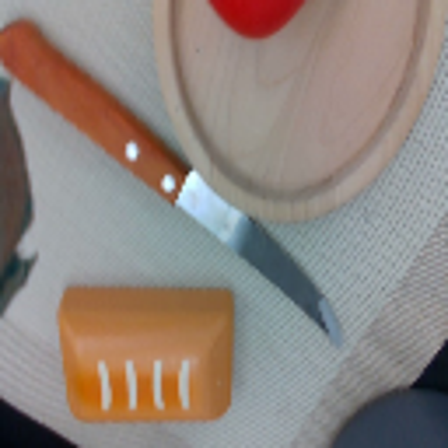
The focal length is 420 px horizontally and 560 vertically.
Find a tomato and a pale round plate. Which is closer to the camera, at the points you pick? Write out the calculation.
Tomato: pixel (260, 19), depth ≈ 14.6 cm
Pale round plate: pixel (295, 124), depth ≈ 19.7 cm
Depths: 14.6 < 19.7
Closer: tomato
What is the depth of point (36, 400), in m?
0.266
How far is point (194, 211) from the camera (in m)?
0.213
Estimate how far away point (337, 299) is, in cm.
22.8
